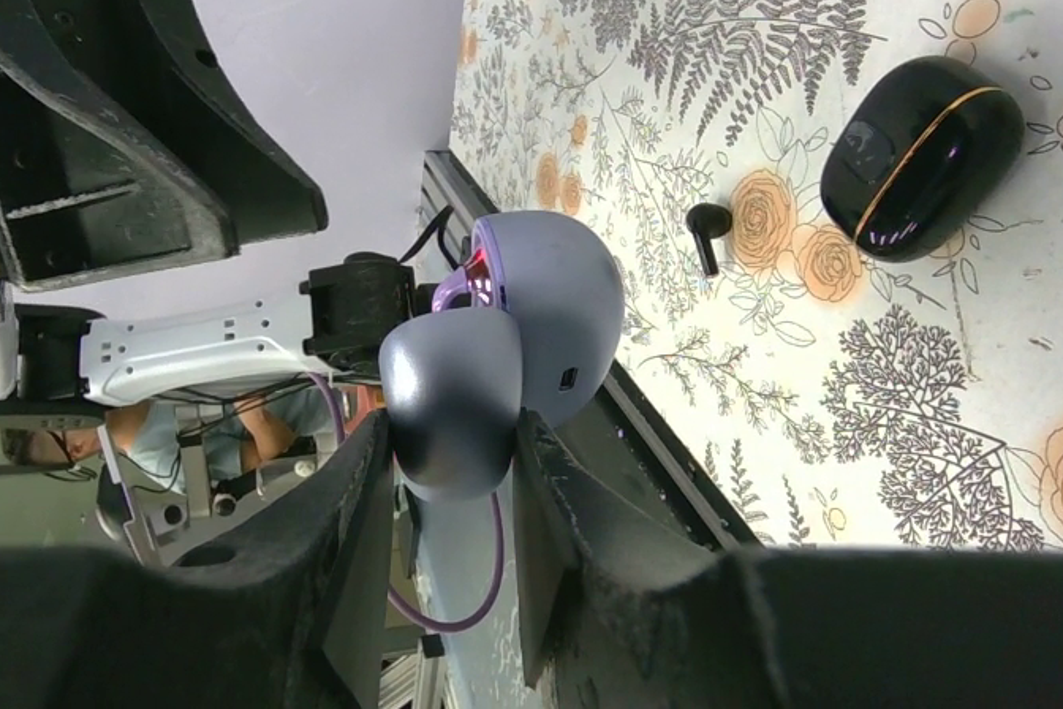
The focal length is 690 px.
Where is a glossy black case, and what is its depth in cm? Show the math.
Pixel: (923, 154)
Endpoints: (857, 110), (976, 205)
Span in pixels = sqrt((976 - 857)^2 + (205 - 110)^2) = 152 px
Physical span: about 4.1 cm
Distance from the camera = focal length * physical span / span in pixels = 690 * 4.1 / 152 = 18.6 cm
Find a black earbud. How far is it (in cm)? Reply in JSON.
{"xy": [709, 217], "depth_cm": 28.6}
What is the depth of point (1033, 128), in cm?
17.4
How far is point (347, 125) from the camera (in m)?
0.765
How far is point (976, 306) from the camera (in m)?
0.189
